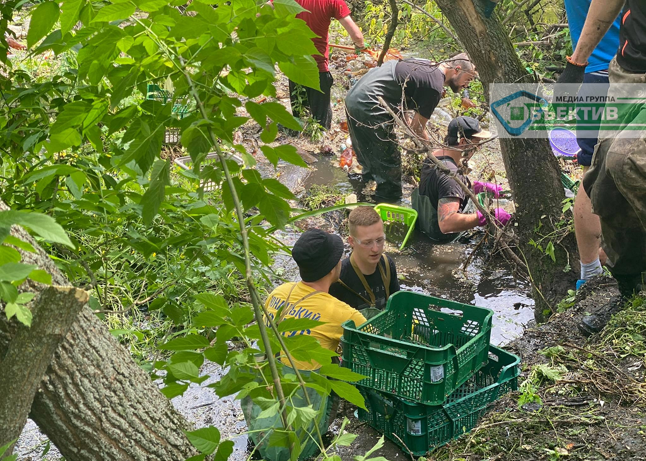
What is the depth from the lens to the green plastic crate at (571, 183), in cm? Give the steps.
Opposite edges: (560, 174), (579, 184)
Real span across the view ≈ 17.2 cm
Span in pixels = √((579 − 560)² + (184 − 174)²) = 21 px
Focal length ≈ 580 px
Depth = focal length × real span ÷ span in pixels = 580 × 17.2 ÷ 21 = 475.0 cm
